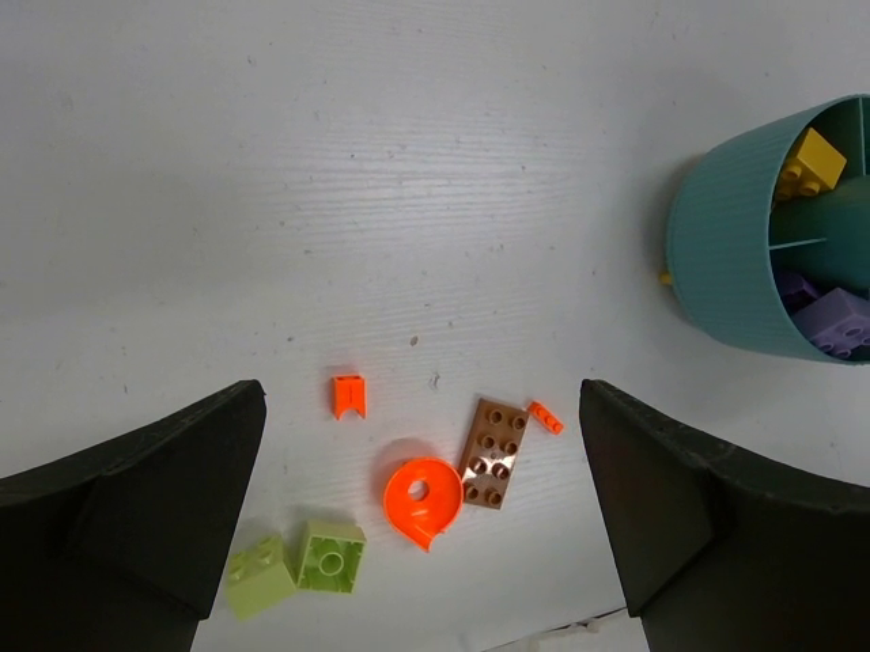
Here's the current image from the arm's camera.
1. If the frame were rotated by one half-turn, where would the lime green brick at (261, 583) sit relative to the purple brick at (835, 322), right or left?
right
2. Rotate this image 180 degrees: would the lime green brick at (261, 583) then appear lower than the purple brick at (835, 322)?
no
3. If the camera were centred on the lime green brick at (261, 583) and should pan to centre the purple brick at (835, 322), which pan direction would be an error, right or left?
left
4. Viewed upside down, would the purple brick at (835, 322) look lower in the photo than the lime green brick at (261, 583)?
yes
